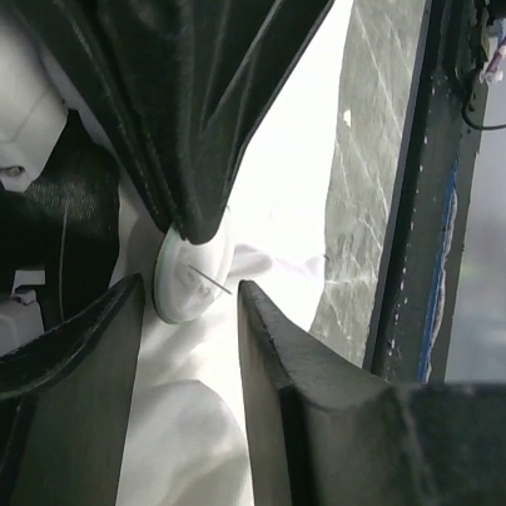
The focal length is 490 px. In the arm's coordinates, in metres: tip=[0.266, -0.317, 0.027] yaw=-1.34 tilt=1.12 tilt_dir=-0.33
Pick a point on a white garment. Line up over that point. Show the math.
White garment: at (187, 479)
Going straight down, the gripper lands at: (188, 290)
Error right in the picture: about -0.004 m
Error up in the picture: about -0.056 m
Picture right, in the arm's axes = (cos(yaw), sin(yaw)) = (cos(-1.34), sin(-1.34)) = (0.229, -0.973)
Picture up, in the arm's axes = (-sin(yaw), cos(yaw)) = (0.973, 0.229)
Move = error right * picture right + error up * picture up = -0.004 * (0.229, -0.973) + (-0.056) * (0.973, 0.229) = (-0.055, -0.009) m
Target = tip + move = (0.266, -0.317) + (-0.055, -0.009) = (0.211, -0.326) m
Length of the move = sqrt((-0.055)^2 + (-0.009)^2) = 0.056 m
Lined up before the move (within 0.02 m)? 0.056 >= 0.02, so no
